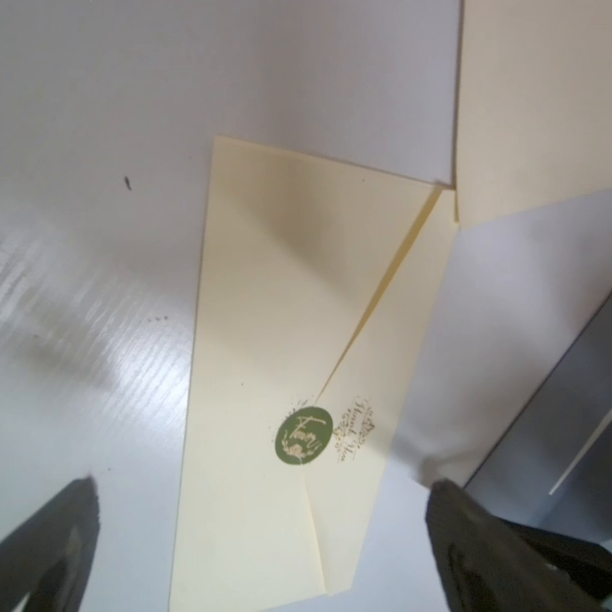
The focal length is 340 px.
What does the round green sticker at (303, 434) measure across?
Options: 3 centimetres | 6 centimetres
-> 3 centimetres
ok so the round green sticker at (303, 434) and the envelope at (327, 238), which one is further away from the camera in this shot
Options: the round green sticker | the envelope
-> the round green sticker
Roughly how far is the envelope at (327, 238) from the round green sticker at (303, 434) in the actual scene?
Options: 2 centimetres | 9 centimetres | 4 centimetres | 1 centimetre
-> 9 centimetres
